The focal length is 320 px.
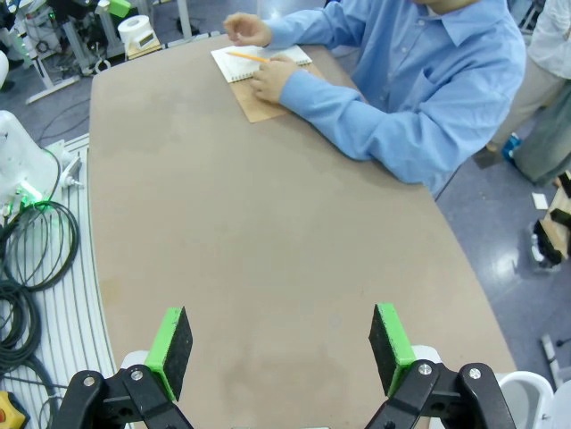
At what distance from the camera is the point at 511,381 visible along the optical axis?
0.957ft

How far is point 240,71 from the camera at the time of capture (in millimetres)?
682

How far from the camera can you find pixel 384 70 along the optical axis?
26.68 inches

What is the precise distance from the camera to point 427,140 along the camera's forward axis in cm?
49.2

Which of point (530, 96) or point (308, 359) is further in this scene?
point (530, 96)

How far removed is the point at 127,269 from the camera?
0.473 metres

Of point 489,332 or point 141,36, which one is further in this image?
point 141,36

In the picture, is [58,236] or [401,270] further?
[58,236]

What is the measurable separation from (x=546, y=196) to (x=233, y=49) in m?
2.147

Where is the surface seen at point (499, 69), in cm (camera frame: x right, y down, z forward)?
(36.3, -26.0, 42.2)

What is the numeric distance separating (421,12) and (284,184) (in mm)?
457

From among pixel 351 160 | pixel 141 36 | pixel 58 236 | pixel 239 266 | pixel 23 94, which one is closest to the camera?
pixel 239 266

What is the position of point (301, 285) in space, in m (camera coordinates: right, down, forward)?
(0.023, 0.094, 0.477)

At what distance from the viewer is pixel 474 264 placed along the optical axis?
1.469 metres

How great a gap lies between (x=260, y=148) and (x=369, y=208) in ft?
0.736

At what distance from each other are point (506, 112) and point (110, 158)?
2.448 ft

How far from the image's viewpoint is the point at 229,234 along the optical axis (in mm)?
509

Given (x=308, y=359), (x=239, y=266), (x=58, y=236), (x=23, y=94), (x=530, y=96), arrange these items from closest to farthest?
(x=308, y=359) < (x=239, y=266) < (x=58, y=236) < (x=530, y=96) < (x=23, y=94)

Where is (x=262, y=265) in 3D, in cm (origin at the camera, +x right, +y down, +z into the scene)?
(-3.4, 6.6, 48.8)

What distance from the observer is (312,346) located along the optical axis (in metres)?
0.437

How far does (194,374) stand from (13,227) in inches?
24.36

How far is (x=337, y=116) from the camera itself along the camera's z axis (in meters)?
0.556

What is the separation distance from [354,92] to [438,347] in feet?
1.545
